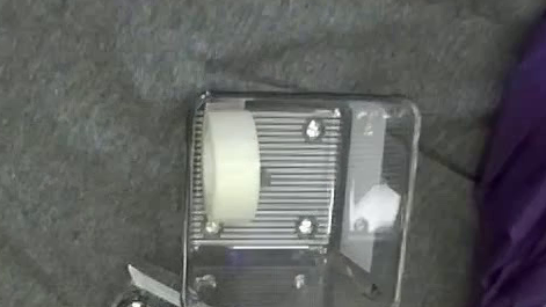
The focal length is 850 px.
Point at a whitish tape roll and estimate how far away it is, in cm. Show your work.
Pixel: (231, 143)
Edge pixels: (230, 110), (230, 224)
Span in pixels = 224 - 110 = 114 px
True span: about 5.2 cm
Distance = focal length * true span / span in pixels = 850 * 5.2 / 114 = 38.8 cm
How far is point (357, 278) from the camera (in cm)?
43.7
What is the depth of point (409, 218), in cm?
44.8
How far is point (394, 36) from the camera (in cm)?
41.9
